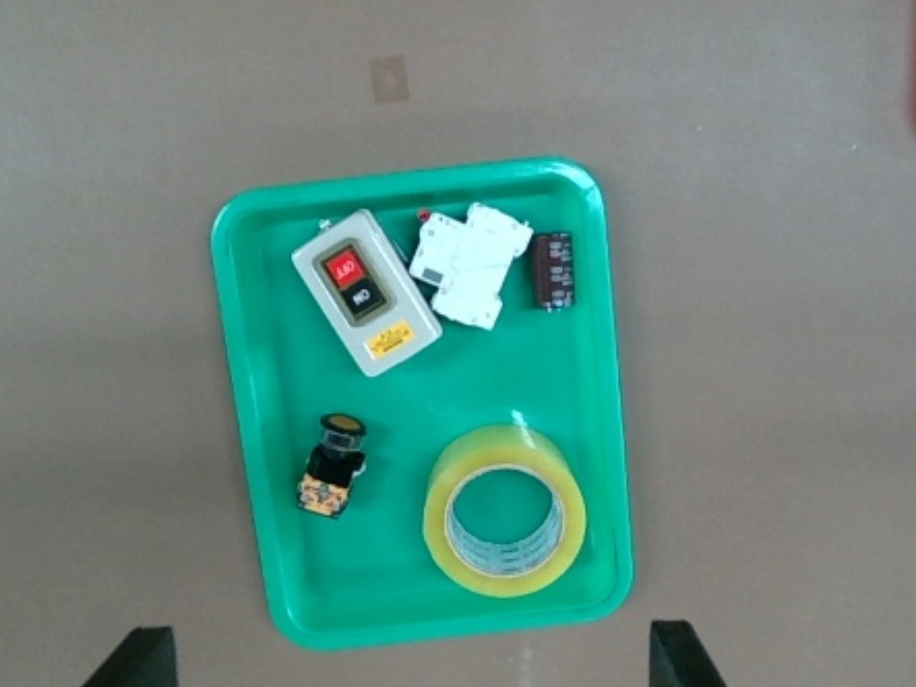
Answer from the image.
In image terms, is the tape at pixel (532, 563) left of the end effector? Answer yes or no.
no

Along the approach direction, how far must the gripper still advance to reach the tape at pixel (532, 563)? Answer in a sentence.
The remaining forward travel before the fingers are even with the tape at pixel (532, 563) is 38.6cm.

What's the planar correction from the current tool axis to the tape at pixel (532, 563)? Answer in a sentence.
To center the tape at pixel (532, 563) on the tool axis, the gripper moves 5.5cm to the right and 13.1cm down.

